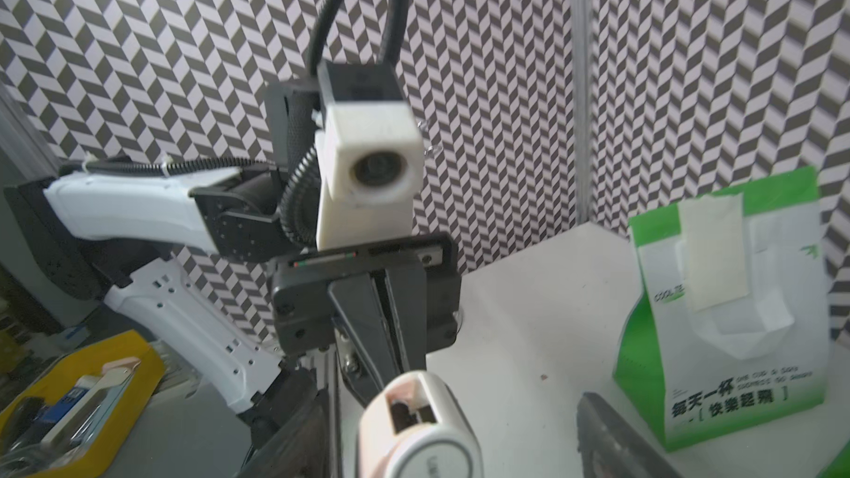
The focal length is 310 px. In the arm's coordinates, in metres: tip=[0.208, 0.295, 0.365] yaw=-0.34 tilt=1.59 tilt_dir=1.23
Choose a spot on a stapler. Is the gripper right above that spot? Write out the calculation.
Stapler: at (421, 441)
Going straight down, the gripper lands at: (435, 413)
Error right in the image ≈ -0.001 m
Error up in the image ≈ -0.017 m
Image right, in the arm's axes = (cos(yaw), sin(yaw)) = (cos(-0.34), sin(-0.34)) = (0.943, -0.333)
Image up, in the arm's axes = (-sin(yaw), cos(yaw)) = (0.333, 0.943)
Move = error right × image right + error up × image up = -0.001 × (0.943, -0.333) + (-0.017) × (0.333, 0.943) = (-0.007, -0.016) m
Target = tip + move = (0.208, 0.295) + (-0.007, -0.016) = (0.201, 0.279) m
Length of the move = √((-0.007)² + (-0.016)²) = 0.017 m
Lined up (within 0.02 m)? 0.017 < 0.02, so yes
